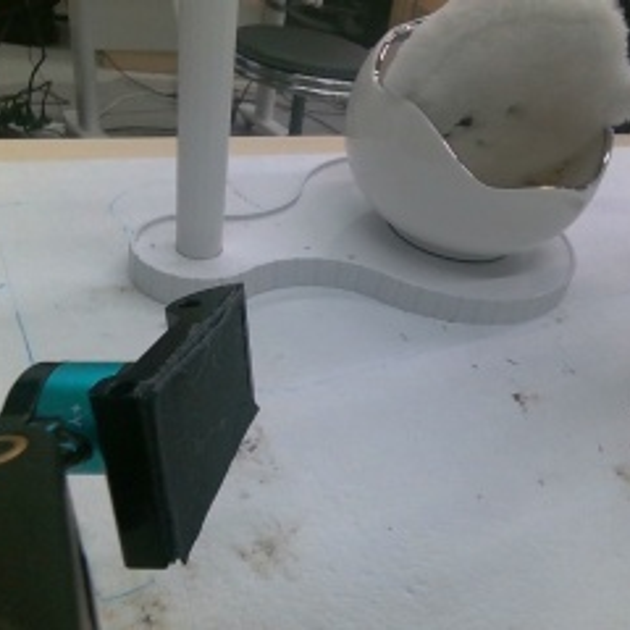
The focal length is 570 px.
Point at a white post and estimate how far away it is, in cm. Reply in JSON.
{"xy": [198, 103], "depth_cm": 21.8}
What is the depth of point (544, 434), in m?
0.237
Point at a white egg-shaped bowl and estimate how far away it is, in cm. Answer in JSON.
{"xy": [463, 219], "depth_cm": 26.6}
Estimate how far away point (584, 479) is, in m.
0.221
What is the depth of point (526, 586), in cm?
18.0
